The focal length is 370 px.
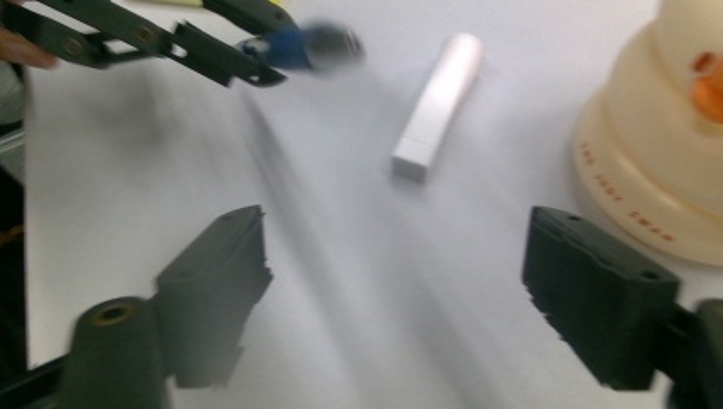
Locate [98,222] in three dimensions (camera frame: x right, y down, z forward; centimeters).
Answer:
(-13.6, 1.0, 19.0)

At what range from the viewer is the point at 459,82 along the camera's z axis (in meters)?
0.192

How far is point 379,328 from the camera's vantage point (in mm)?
157

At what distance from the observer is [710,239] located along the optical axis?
0.456 ft

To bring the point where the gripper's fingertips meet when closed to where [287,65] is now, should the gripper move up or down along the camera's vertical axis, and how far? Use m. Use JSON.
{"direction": "up", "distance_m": 0.057}

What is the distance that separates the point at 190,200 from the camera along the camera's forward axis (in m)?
0.192

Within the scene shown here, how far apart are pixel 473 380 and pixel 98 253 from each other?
18.4 centimetres

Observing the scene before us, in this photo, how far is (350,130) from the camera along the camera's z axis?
207 millimetres

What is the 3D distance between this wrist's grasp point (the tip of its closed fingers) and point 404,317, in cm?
6.3

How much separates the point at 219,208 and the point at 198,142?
0.155 feet

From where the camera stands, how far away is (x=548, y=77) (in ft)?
0.711

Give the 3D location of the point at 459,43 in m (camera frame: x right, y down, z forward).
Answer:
(0.054, -0.088, 0.202)

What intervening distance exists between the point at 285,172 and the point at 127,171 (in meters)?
0.090

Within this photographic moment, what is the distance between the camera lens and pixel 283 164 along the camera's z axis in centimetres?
19.9

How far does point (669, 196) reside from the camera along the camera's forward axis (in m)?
0.139

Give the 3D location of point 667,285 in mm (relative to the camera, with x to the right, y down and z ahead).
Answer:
(53, 14, 63)

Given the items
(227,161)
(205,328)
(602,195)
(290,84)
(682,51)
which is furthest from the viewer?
(290,84)

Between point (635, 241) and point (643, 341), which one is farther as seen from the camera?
point (635, 241)

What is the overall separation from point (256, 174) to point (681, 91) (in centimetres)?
17.8

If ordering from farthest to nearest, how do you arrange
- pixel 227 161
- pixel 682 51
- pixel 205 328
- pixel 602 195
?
pixel 227 161
pixel 602 195
pixel 682 51
pixel 205 328

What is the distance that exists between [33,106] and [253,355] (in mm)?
219

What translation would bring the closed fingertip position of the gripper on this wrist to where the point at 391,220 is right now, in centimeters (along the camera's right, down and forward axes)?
(0.6, 0.2, 6.7)

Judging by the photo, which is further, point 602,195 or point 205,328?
point 602,195

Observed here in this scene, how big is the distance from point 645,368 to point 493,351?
8.8 cm

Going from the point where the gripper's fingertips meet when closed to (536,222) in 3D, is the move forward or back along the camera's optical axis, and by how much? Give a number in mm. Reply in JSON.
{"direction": "back", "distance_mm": 22}

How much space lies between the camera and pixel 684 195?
0.132m

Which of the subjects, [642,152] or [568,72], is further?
[568,72]
